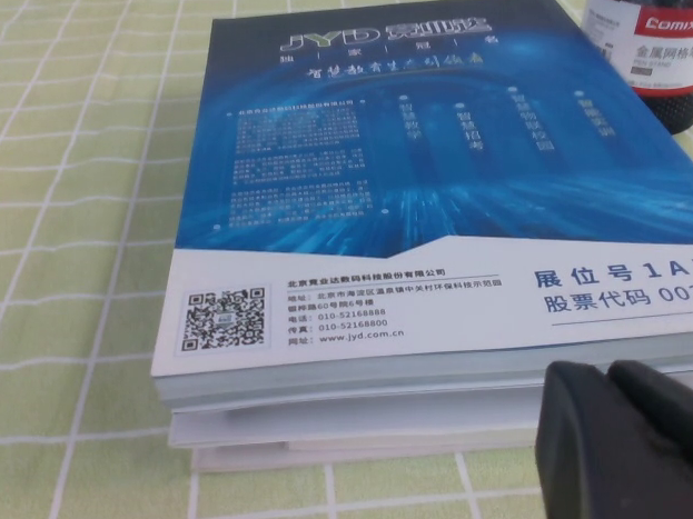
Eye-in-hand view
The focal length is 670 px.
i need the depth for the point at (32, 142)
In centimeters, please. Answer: 43.8 cm.
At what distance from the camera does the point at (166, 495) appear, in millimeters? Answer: 241 mm.
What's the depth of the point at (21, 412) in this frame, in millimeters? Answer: 272 mm.
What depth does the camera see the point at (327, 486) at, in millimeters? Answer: 242 mm.
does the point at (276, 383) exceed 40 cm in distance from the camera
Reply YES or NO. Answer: NO.
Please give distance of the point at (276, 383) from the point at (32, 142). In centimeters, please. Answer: 30.9 cm.
